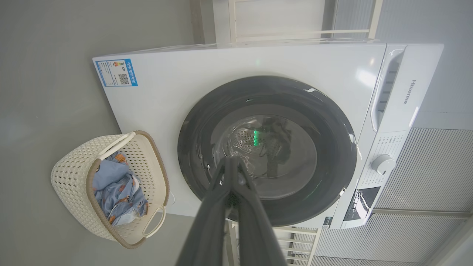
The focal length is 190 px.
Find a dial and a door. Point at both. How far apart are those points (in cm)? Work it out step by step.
Dial: at (382, 164), depth ≈ 46.0 cm
Door: at (199, 148), depth ≈ 50.7 cm
Difference in the image plane ≈ 47.4 cm
Depth difference = 50.7 − 46.0 = 4.7 cm
Distance = √(difference in the image plane² + depth difference²) = √(47.4² + 4.7²) = 47.6 cm
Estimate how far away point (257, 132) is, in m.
0.51
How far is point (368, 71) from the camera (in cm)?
37.3
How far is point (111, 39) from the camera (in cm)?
54.1
